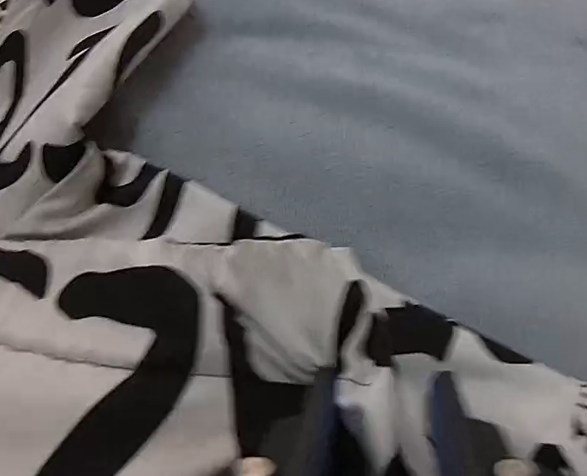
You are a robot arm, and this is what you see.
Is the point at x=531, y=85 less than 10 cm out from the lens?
No
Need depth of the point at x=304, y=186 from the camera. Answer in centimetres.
About 16.5 cm
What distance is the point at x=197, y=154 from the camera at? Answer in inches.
About 7.0 in
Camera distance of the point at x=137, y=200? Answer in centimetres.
About 15.5 cm
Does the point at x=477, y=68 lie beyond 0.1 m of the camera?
Yes
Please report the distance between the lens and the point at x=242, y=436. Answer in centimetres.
About 9.8 cm
